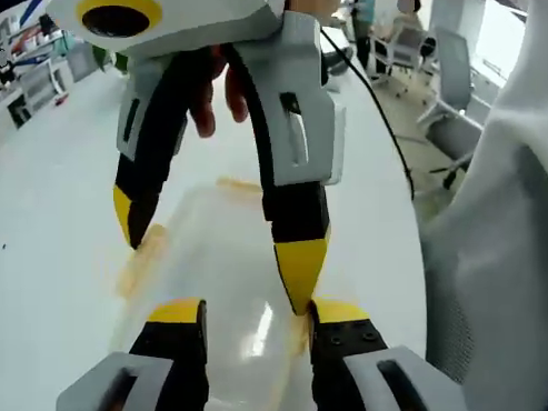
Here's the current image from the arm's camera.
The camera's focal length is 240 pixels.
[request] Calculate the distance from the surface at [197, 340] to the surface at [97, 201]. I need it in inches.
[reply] 11.4
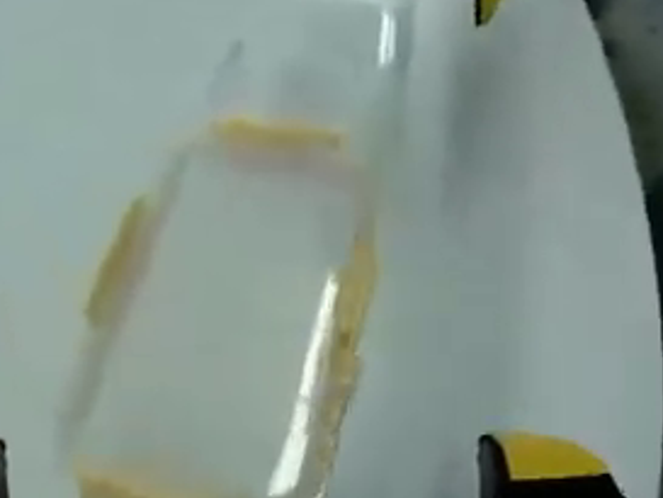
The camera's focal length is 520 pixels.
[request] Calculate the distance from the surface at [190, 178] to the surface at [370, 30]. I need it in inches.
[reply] 6.5
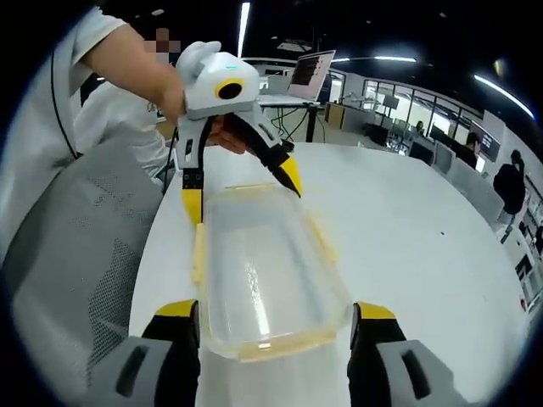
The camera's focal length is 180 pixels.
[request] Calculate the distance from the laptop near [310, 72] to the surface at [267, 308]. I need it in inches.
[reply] 32.5
